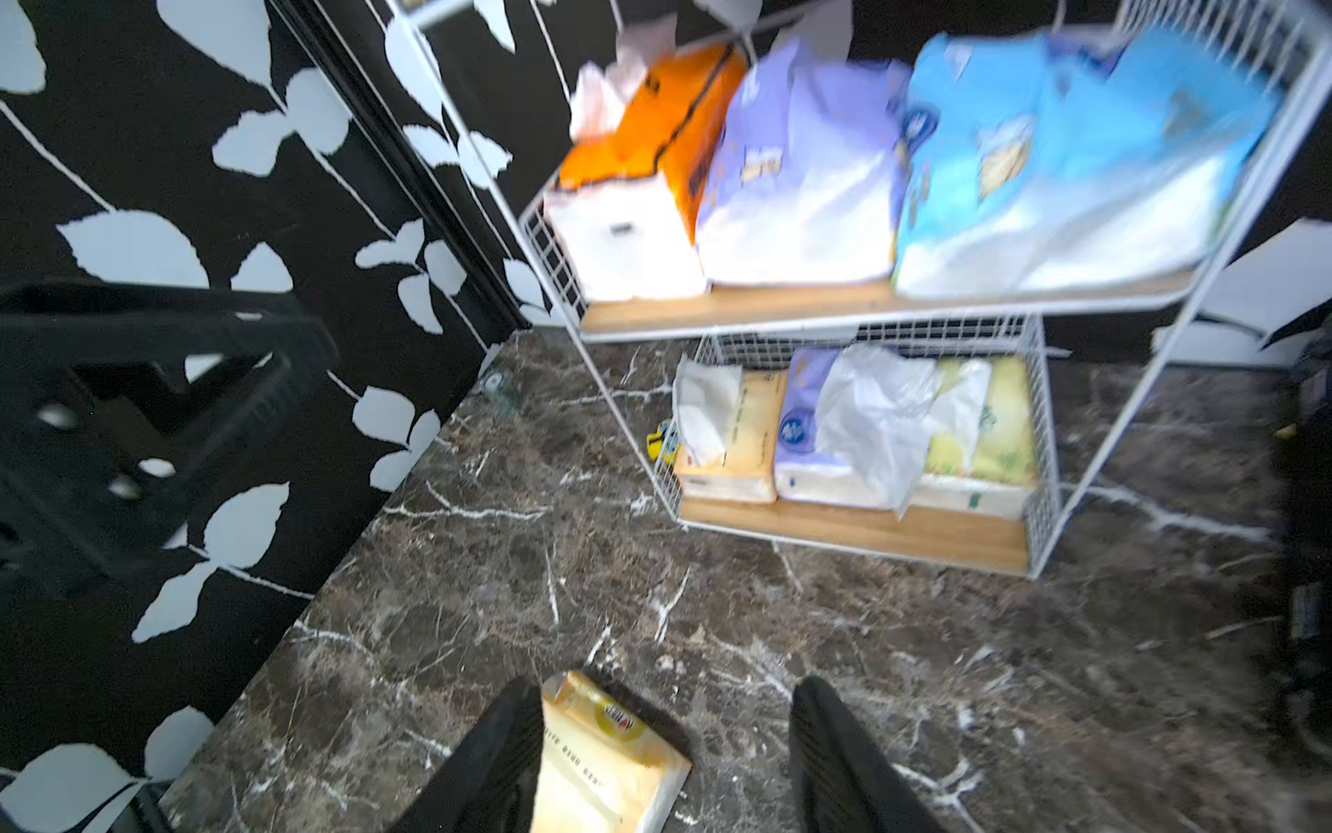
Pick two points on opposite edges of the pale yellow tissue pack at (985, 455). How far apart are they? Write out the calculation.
True size ≈ 13.0 cm
Endpoints: (967, 510), (1020, 358)
Apparent size = √((1020 − 967)² + (510 − 358)²) = 161 px
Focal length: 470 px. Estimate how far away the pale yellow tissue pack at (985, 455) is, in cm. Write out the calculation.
Distance = focal length × true size ÷ apparent size = 470 × 13.0 ÷ 161 = 38.0 cm
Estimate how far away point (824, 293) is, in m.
0.241
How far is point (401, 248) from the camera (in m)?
0.684
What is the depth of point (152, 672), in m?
0.519
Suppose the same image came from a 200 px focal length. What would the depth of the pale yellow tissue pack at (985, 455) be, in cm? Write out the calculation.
Distance = focal length × true size ÷ apparent size = 200 × 13.0 ÷ 161 = 16.1 cm
